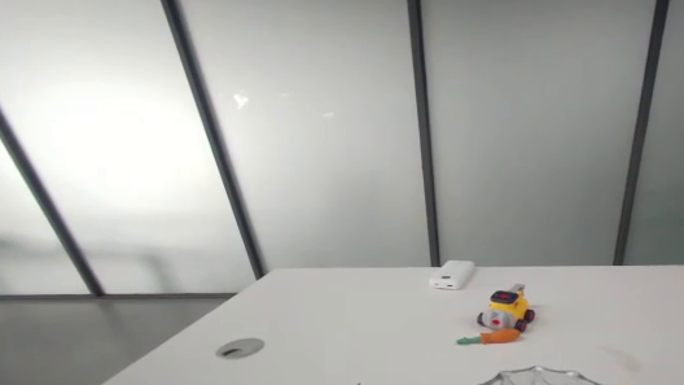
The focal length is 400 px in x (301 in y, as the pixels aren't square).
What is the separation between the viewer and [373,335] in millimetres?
660

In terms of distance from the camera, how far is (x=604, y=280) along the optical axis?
713mm

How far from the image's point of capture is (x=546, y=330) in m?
0.559

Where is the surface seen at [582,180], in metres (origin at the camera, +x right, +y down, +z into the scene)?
(0.959, -0.093, 1.499)

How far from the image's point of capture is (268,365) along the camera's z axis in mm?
621

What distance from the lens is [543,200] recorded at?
1.442 metres

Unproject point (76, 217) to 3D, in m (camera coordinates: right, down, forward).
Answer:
(-1.437, 0.245, 2.942)

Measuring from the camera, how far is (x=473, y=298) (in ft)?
2.427

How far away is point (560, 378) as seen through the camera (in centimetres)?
39.2

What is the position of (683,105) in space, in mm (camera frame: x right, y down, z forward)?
(1502, -563, 1592)

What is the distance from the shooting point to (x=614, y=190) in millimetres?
1652

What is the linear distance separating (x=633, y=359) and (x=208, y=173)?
230.2 centimetres

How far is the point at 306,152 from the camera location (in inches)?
84.79
